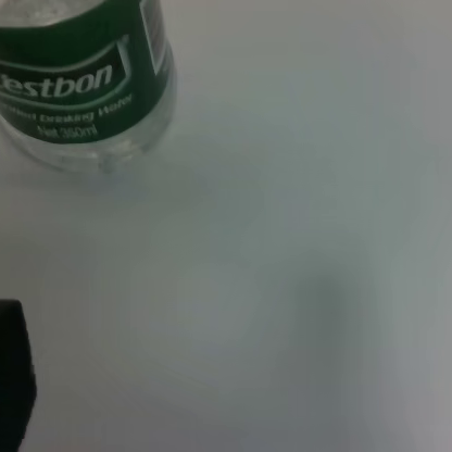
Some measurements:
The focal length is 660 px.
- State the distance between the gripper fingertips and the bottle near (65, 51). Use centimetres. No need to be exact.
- 9 centimetres
